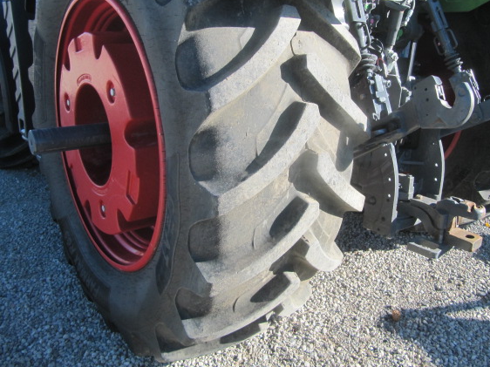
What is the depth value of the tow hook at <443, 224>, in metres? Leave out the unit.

3.470

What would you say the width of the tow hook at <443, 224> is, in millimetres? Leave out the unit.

300

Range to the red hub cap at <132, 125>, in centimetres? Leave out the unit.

304.7

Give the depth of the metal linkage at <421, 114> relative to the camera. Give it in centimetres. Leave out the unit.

313.9

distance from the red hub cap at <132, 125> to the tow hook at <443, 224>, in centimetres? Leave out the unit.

157.6

